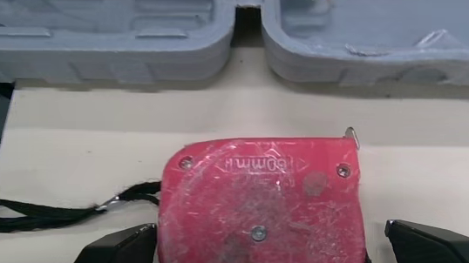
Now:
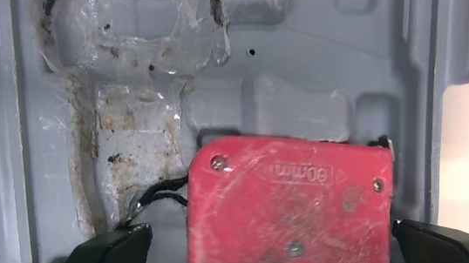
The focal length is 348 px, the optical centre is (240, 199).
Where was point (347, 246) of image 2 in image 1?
moved
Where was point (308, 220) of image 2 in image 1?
moved
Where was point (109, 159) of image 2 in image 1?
out of view
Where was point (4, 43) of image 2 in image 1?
out of view
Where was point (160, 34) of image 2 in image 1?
out of view
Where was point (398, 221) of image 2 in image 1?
on the gripper
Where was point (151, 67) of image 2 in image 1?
out of view
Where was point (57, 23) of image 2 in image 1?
out of view
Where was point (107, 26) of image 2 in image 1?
out of view
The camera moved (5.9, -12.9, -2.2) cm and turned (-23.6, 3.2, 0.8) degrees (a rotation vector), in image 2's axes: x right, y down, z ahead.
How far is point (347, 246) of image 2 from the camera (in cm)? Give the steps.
In image 1: it moved, so can't triangulate
Estimated depth ~ 9.2 cm
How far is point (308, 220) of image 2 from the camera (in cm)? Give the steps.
In image 1: it moved, so can't triangulate
Estimated depth ~ 8.9 cm
